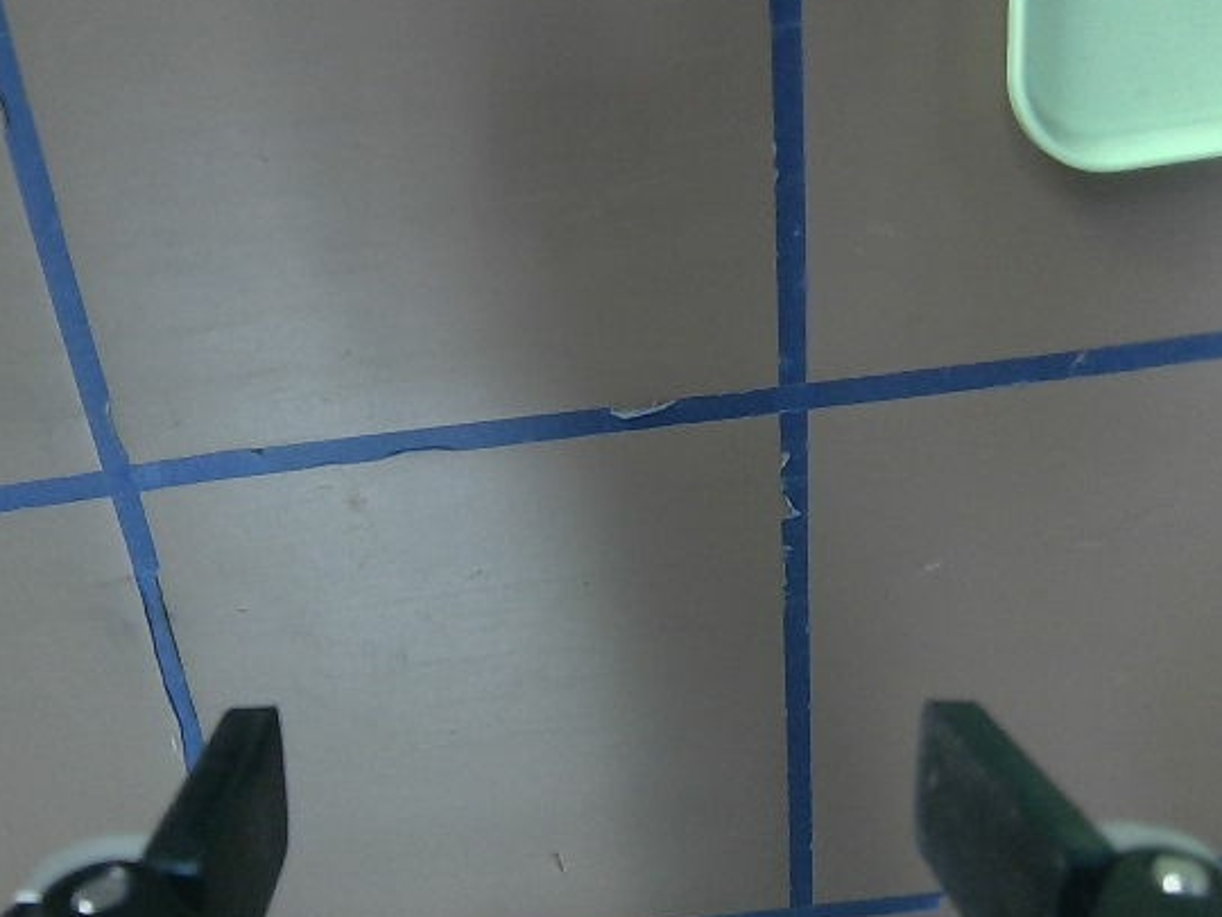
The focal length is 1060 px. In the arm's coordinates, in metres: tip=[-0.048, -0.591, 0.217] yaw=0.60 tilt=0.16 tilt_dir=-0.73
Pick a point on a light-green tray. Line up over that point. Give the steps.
Light-green tray: pixel (1116, 10)
Going straight down, the gripper lands at: (544, 357)
Gap right in the image ≈ 0.179 m
Gap up in the image ≈ 0.105 m
Image right, in the arm's axes = (cos(yaw), sin(yaw)) = (cos(0.60), sin(0.60)) = (0.825, 0.565)
Image up, in the arm's axes = (-sin(yaw), cos(yaw)) = (-0.565, 0.825)
Move = gap right * image right + gap up * image up = 0.179 * (0.825, 0.565) + 0.105 * (-0.565, 0.825) = (0.088, 0.188) m
Goal = tip + move = (-0.048, -0.591) + (0.088, 0.188) = (0.040, -0.403) m
Distance to move = sqrt(0.088^2 + 0.188^2) = 0.208 m
Lined up to begin with (within 0.02 m)? 0.208 >= 0.02, so no
